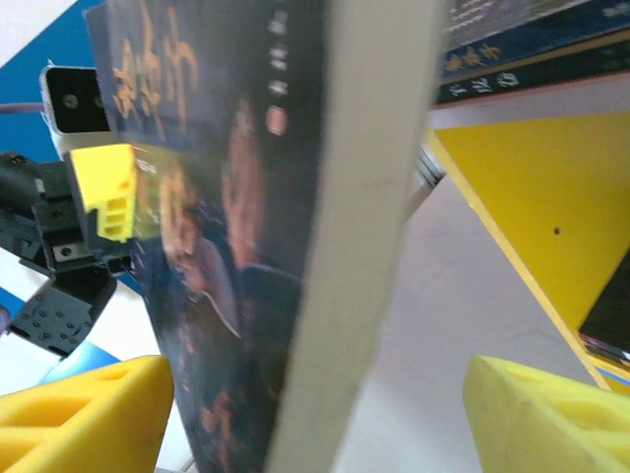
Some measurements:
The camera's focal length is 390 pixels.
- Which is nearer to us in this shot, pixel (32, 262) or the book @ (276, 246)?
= book @ (276, 246)
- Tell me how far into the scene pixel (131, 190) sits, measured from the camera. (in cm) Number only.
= 19
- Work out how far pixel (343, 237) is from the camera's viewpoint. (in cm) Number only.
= 6
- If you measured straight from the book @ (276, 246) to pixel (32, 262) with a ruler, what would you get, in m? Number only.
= 0.33
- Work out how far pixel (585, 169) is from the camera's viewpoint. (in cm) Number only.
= 27
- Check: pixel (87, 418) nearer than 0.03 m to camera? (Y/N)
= N.
